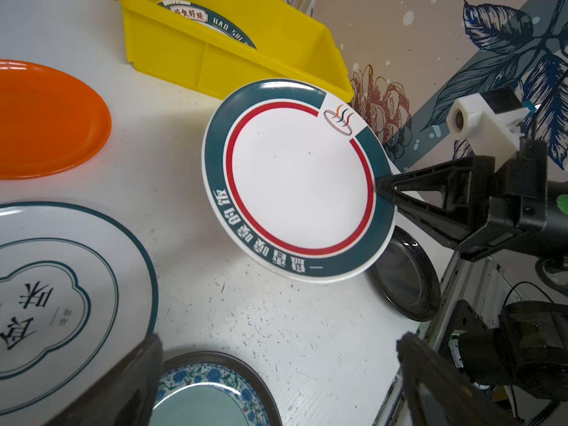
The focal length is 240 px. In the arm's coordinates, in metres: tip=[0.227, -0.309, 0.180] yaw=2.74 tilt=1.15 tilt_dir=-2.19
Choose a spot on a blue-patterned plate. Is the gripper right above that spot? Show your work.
Blue-patterned plate: pixel (211, 388)
Where the gripper would land: (200, 372)
Offset right in the picture ≈ 0.013 m
Offset up in the picture ≈ -0.010 m
Picture right, in the arm's axes = (cos(yaw), sin(yaw)) = (cos(2.74), sin(2.74)) = (-0.920, 0.391)
Picture up, in the arm's axes = (-sin(yaw), cos(yaw)) = (-0.391, -0.920)
Move = offset right × picture right + offset up × picture up = 0.013 × (-0.920, 0.391) + (-0.010) × (-0.391, -0.920) = (-0.008, 0.014) m
Target = tip + move = (0.227, -0.309) + (-0.008, 0.014) = (0.219, -0.295) m
Length of the move = √((-0.008)² + 0.014²) = 0.016 m
Lined up (within 0.02 m)? 0.016 < 0.02, so yes
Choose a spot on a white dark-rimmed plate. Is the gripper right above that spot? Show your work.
White dark-rimmed plate: pixel (294, 158)
Where the gripper would land: (200, 372)
Offset right in the picture ≈ 0.034 m
Offset up in the picture ≈ 0.153 m
Picture right, in the arm's axes = (cos(yaw), sin(yaw)) = (cos(2.74), sin(2.74)) = (-0.920, 0.391)
Picture up, in the arm's axes = (-sin(yaw), cos(yaw)) = (-0.391, -0.920)
Move = offset right × picture right + offset up × picture up = 0.034 × (-0.920, 0.391) + 0.153 × (-0.391, -0.920) = (-0.091, -0.127) m
Target = tip + move = (0.227, -0.309) + (-0.091, -0.127) = (0.136, -0.436) m
Length of the move = √((-0.091)² + (-0.127)²) = 0.156 m
Lined up (within 0.02 m)? 0.156 ≥ 0.02, so no
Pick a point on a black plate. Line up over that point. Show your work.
Black plate: pixel (403, 271)
Where the gripper would land: (200, 372)
Offset right in the picture ≈ 0.305 m
Offset up in the picture ≈ 0.143 m
Picture right, in the arm's axes = (cos(yaw), sin(yaw)) = (cos(2.74), sin(2.74)) = (-0.920, 0.391)
Picture up, in the arm's axes = (-sin(yaw), cos(yaw)) = (-0.391, -0.920)
Move = offset right × picture right + offset up × picture up = 0.305 × (-0.920, 0.391) + 0.143 × (-0.391, -0.920) = (-0.337, -0.012) m
Target = tip + move = (0.227, -0.309) + (-0.337, -0.012) = (-0.110, -0.321) m
Length of the move = √((-0.337)² + (-0.012)²) = 0.337 m
Already lined up (within 0.02 m)? 0.337 ≥ 0.02, so no
